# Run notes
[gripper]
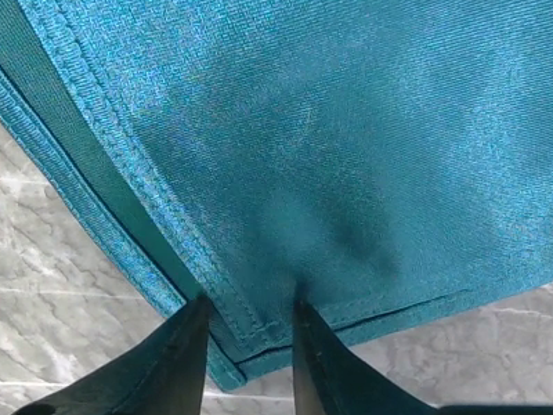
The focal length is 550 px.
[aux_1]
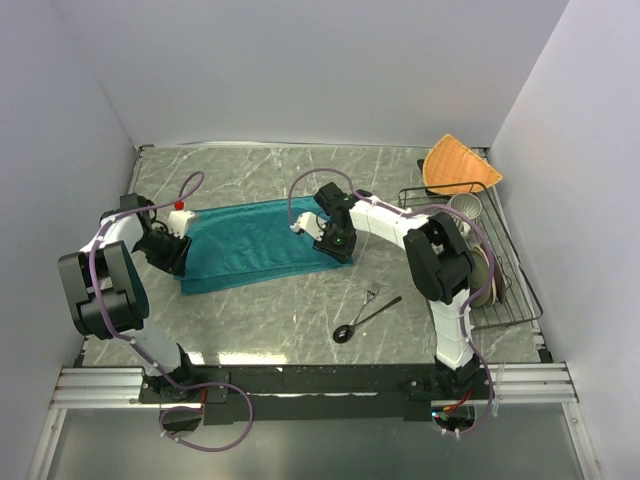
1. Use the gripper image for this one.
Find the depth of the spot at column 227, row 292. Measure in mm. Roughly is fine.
143
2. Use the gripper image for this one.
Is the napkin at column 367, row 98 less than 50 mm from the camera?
nope
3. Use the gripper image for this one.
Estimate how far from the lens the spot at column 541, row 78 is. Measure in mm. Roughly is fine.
117
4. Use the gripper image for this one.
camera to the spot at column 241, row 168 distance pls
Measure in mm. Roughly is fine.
125
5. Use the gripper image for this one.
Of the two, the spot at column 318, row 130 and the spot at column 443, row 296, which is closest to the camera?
spot at column 318, row 130
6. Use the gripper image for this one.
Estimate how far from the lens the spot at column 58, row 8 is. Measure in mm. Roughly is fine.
105
